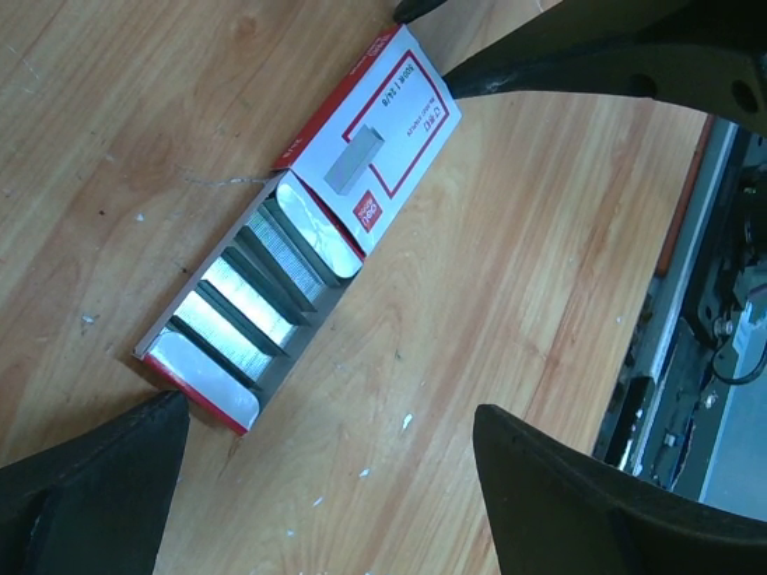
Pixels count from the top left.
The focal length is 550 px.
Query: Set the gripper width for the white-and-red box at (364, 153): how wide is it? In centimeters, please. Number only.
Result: 4.0
